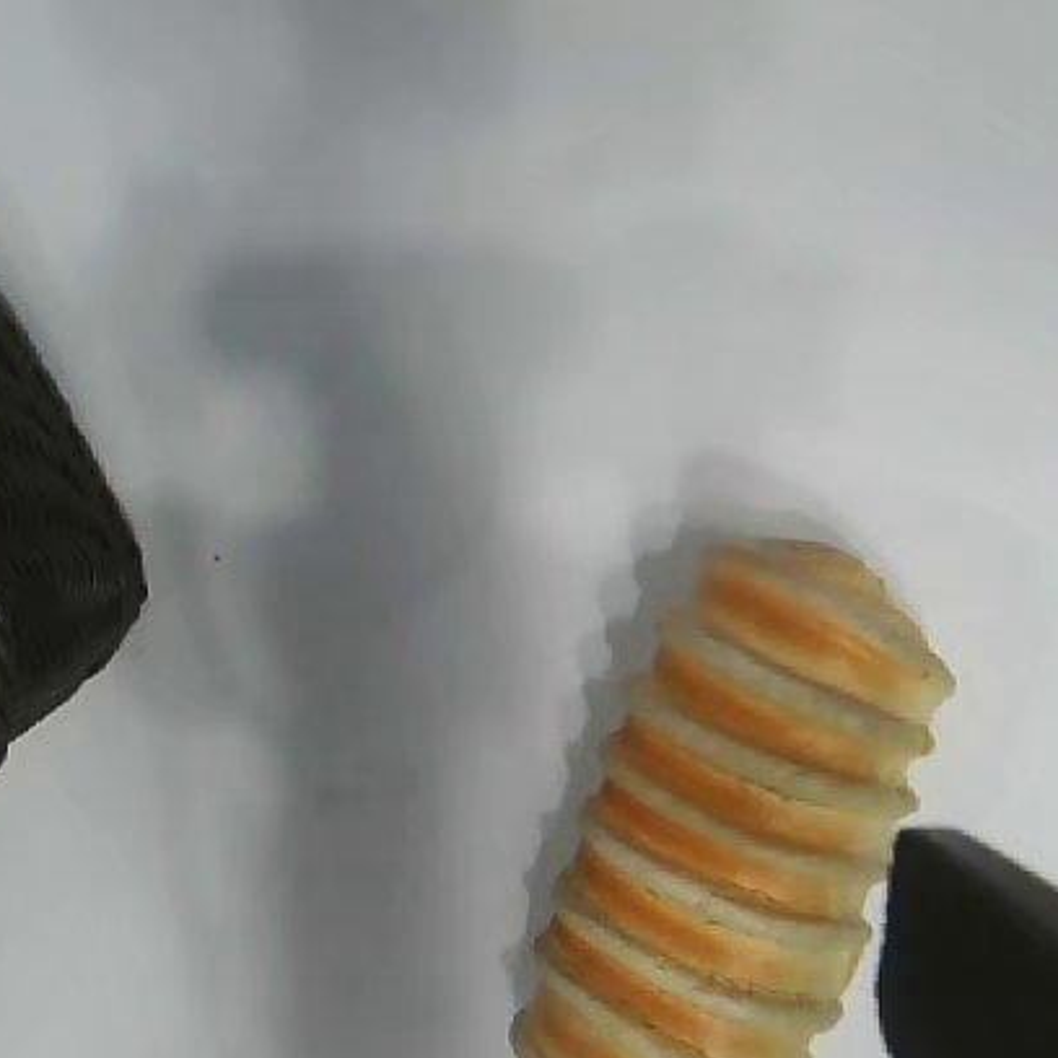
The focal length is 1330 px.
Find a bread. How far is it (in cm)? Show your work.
Location: (701, 947)
Edges: (585, 824), (863, 923)
Span in pixels = √((863 − 585)² + (923 − 824)²) = 295 px
Real span ≈ 5.7 cm
Distance = focal length × real span / span in pixels = 1330 × 5.7 / 295 = 25.7 cm
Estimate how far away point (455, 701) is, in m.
0.331
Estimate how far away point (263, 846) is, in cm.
35.2
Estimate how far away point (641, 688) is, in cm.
28.2
